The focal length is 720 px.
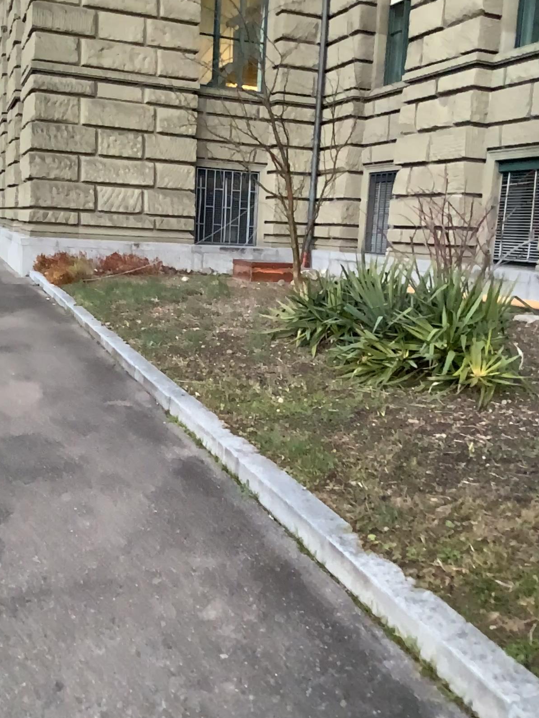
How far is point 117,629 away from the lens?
90.1 inches

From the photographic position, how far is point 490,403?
4581 mm

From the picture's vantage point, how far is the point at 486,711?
1907 mm

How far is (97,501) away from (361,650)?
1.49 m

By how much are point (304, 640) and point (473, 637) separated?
519 millimetres

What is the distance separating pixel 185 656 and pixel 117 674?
8.2 inches

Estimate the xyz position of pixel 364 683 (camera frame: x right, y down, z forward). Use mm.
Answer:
(274, 937, 2092)

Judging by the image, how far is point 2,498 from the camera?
3.24 meters

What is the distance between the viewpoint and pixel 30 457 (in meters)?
3.74

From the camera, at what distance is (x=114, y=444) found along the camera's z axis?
4033mm

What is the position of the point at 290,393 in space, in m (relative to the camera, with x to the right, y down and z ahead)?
(0.14, 0.23, 4.79)

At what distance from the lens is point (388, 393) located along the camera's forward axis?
4.81m

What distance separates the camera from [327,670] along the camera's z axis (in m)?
2.15

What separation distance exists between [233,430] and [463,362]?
1863 mm

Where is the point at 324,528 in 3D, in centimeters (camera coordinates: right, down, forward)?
(22, 67, 285)

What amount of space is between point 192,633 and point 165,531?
2.42 ft

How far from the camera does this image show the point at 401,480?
326 centimetres
